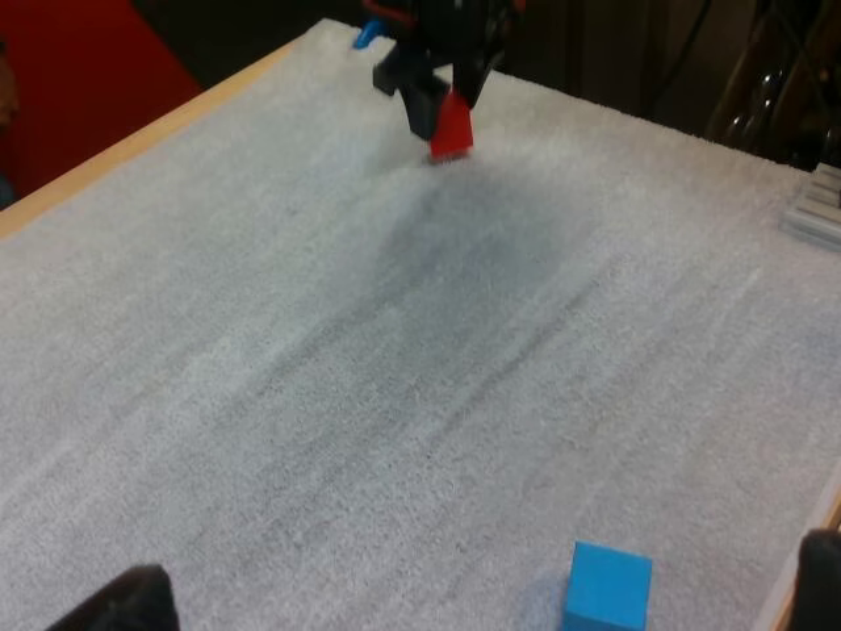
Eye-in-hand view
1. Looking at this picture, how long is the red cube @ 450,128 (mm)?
56 mm.
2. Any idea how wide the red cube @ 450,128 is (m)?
0.03 m.
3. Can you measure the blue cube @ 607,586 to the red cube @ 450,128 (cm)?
38 cm.
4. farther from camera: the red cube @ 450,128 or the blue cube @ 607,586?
The red cube.
